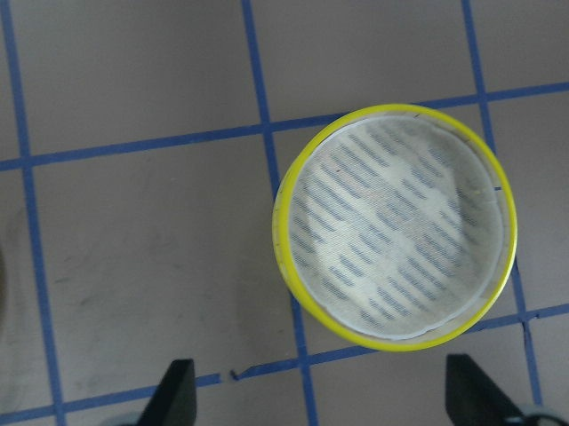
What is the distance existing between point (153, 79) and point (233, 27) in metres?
0.10

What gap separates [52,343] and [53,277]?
63mm

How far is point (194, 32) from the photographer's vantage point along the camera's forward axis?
418 mm

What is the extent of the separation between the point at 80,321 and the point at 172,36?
0.30 m

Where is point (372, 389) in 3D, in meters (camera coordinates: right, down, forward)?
(0.085, 0.184, 0.421)

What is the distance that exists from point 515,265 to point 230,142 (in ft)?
1.08

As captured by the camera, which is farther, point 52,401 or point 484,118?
point 484,118

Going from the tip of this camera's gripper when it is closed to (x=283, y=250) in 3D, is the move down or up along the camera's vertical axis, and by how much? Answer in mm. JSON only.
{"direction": "up", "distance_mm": 25}

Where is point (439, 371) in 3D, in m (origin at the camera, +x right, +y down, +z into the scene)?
(0.156, 0.168, 0.428)

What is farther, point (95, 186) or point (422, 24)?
point (422, 24)

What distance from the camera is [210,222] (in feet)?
1.35

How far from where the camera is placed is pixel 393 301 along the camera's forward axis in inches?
15.94

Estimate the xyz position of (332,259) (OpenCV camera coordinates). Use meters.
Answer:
(0.042, 0.048, 0.401)

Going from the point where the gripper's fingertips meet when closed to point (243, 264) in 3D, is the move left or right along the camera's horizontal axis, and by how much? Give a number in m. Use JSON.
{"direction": "left", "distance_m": 0.058}

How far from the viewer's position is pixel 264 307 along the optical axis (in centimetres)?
41.5

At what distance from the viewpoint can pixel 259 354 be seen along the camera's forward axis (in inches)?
16.20

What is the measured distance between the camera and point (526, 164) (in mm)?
446

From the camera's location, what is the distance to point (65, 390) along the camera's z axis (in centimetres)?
39.3

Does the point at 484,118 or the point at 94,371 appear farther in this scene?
the point at 484,118

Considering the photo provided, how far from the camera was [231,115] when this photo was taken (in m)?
0.42

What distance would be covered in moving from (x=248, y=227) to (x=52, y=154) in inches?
8.06

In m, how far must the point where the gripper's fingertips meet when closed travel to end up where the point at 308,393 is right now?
0.28

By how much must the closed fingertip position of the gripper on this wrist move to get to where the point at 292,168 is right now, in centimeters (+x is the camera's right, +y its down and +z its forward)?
(-0.9, -9.8, 20.9)

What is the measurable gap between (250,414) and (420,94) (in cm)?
37.3

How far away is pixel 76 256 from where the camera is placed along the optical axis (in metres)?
0.40
